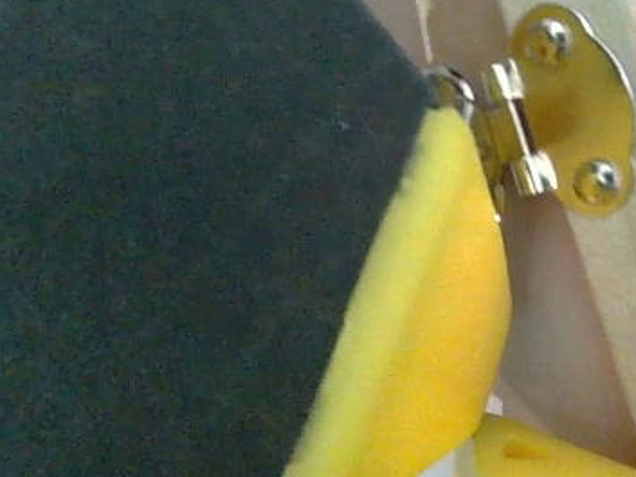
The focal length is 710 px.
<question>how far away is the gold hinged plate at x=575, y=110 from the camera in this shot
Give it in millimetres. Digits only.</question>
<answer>73</answer>
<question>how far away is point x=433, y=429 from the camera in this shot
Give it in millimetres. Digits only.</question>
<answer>62</answer>
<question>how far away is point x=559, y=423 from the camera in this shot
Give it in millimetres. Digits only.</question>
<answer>86</answer>
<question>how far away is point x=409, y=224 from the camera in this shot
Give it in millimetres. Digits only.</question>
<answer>52</answer>
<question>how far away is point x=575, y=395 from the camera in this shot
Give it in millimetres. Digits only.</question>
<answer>83</answer>
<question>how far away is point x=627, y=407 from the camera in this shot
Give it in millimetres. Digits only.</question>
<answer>80</answer>
